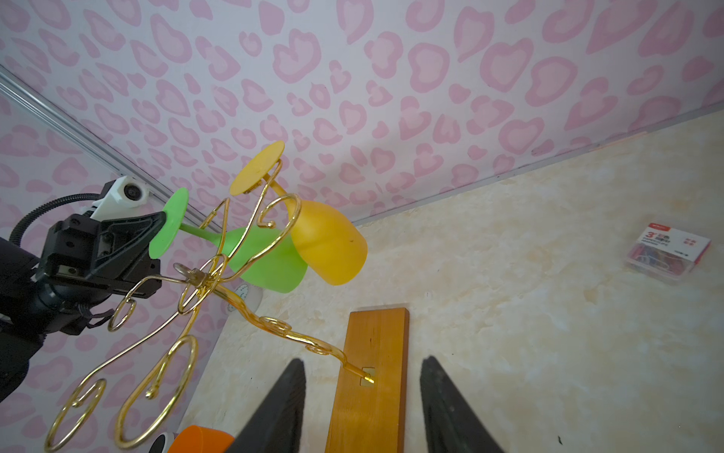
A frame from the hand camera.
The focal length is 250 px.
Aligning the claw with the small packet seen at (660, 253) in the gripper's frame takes 0.36 m right and 0.07 m down.
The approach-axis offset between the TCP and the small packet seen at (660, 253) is 0.19 m.
